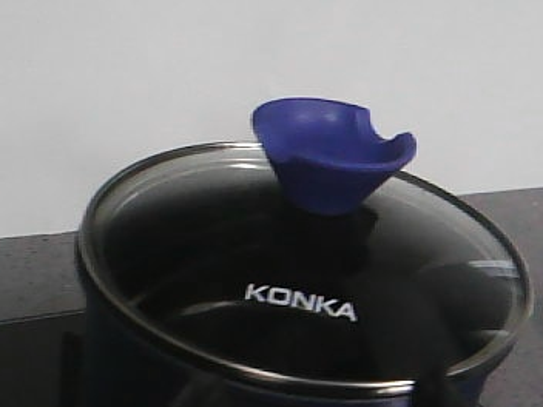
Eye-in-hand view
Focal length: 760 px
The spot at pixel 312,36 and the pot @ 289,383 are 380 millimetres apart.
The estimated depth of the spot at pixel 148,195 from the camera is 298 millimetres.
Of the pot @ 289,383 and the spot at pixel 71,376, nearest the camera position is the pot @ 289,383.
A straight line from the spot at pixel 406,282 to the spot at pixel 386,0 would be 348 millimetres long.
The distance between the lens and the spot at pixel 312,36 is 554 millimetres.
